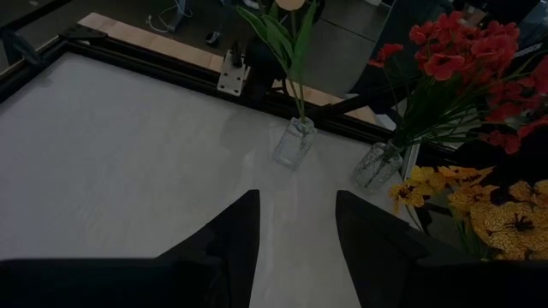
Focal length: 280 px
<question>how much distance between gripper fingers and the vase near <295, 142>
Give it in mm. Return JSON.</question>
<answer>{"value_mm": 379}</answer>
